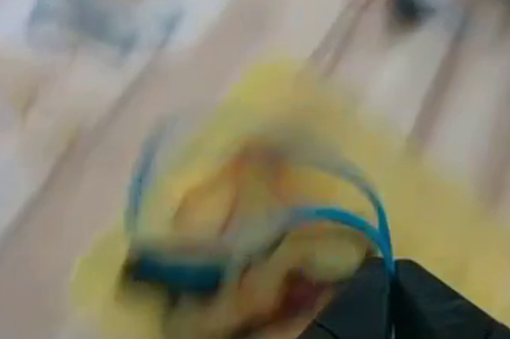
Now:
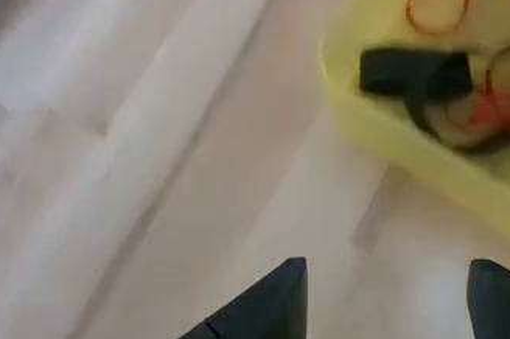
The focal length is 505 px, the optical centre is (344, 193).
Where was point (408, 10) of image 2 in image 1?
[179, 211]
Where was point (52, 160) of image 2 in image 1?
out of view
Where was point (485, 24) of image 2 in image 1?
[246, 229]
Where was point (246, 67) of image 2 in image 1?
[5, 260]
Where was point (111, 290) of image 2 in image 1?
out of view
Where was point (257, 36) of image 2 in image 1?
[23, 229]
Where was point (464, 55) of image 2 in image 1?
[219, 265]
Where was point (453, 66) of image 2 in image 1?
[209, 273]
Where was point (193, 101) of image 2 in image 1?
out of view
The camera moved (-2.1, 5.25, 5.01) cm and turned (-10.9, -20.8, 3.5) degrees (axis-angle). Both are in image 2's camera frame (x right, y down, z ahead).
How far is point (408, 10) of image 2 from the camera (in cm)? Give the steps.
Match in image 1: (179, 211)
Lens distortion: small
With the camera's turn undone = (179, 211) rotated by (10.9, 20.8, -3.5) degrees = (366, 119)
Parallax in y = 119 - 10 = 109 px
Pixels from centre = 119 - 193 = -74 px
Depth = (focal length × move down - pixels from centre × move ahead) / parallax = (505 × 5.25 - (-74) × 5.01) / 109 = (2651.25 - (-370.74)) / 109 = 3021.99 / 109 = 27.7 cm
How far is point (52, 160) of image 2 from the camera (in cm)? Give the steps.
Match in image 1: out of view, so can't triangulate
Depth by eye ≈ 24.2 cm
